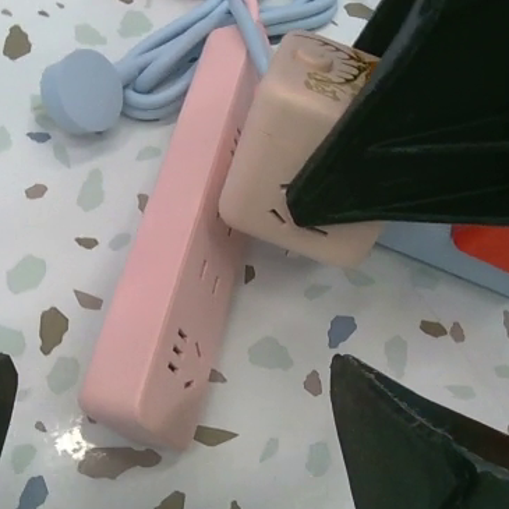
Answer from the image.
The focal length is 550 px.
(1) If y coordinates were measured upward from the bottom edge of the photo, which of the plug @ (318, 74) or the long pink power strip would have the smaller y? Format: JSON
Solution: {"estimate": "the long pink power strip"}
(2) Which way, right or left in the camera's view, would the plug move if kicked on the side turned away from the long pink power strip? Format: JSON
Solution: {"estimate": "left"}
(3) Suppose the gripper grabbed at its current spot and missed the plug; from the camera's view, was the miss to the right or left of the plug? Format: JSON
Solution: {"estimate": "left"}
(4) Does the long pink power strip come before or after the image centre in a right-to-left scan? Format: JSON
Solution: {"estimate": "after"}
